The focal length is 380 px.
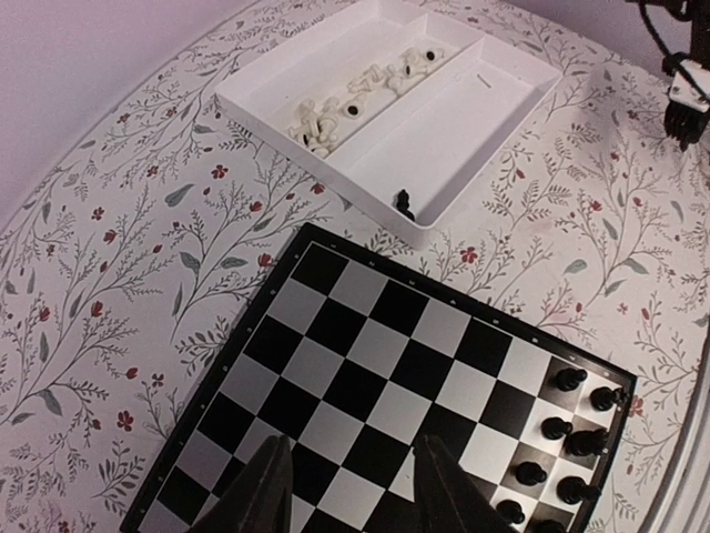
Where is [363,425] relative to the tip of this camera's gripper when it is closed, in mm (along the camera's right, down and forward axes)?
(7, 51, 128)

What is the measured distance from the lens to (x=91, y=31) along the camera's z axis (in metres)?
0.336

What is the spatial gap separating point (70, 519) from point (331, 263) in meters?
0.314

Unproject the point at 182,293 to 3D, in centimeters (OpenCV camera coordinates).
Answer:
(-13.7, 2.6, 28.6)

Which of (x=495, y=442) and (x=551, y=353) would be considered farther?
(x=551, y=353)

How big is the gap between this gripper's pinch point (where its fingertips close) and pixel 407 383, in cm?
14.4

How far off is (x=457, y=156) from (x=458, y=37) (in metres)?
0.187

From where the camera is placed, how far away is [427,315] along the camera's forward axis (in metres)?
0.250

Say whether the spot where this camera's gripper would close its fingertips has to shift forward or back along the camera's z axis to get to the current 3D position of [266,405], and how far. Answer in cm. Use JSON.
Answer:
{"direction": "forward", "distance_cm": 13.6}

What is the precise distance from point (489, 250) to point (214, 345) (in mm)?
224

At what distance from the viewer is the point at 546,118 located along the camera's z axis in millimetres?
346

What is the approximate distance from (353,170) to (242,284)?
0.135 metres

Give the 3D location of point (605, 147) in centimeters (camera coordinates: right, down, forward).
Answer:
(26.9, -12.1, 32.8)

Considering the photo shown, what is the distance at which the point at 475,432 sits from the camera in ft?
0.702

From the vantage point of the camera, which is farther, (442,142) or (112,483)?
(442,142)

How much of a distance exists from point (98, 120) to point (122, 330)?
1.018 ft

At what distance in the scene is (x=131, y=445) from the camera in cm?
23.3

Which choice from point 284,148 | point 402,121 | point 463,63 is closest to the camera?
point 284,148

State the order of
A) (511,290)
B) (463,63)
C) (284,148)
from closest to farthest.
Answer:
(511,290) < (284,148) < (463,63)

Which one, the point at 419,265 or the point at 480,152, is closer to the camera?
the point at 419,265

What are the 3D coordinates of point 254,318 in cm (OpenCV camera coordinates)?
(-6.8, 4.0, 25.6)

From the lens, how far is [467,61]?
0.373 m

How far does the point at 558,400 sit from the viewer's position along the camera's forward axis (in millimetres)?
217

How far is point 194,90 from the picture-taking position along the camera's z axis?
1.308 ft

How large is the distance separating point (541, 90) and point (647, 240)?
0.654 ft

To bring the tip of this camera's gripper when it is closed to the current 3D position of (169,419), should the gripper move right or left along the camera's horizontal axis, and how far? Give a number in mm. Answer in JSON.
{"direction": "left", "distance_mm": 136}

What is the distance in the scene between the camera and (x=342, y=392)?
23.1cm
